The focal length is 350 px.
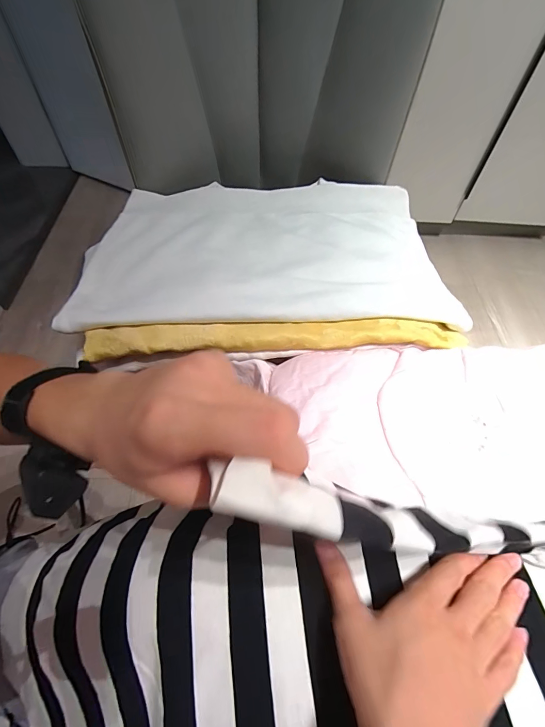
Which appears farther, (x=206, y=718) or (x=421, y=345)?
(x=421, y=345)

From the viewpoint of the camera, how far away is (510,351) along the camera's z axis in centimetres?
43.2

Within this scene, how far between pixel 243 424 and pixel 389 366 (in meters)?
0.306

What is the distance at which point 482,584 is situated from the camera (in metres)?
0.265

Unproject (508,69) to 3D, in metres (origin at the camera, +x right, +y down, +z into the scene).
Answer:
(0.601, -0.750, 0.895)

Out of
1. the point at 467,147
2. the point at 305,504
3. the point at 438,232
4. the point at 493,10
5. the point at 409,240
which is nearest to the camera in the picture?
the point at 305,504

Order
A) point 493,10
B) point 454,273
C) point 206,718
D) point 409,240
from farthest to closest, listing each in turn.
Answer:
point 454,273 → point 493,10 → point 409,240 → point 206,718

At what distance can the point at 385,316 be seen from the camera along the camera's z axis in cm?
44.9

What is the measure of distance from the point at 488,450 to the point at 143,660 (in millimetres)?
351

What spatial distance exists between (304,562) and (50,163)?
202.4 cm

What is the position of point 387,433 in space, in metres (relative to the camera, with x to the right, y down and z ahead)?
(0.117, 0.071, 0.357)

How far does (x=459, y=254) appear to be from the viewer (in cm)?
129.8

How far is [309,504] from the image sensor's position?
13.7 centimetres

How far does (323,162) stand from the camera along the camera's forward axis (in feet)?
3.374

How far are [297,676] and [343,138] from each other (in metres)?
1.097

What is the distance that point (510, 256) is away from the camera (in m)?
1.351

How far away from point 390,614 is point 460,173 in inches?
49.90

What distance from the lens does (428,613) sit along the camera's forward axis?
232 millimetres

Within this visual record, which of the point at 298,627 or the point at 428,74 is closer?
the point at 298,627

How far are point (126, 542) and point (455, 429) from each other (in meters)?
0.340

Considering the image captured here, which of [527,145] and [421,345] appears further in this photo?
[527,145]

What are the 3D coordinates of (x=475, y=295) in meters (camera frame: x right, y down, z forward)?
(0.665, -0.223, 1.152)

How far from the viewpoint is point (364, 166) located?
1033mm
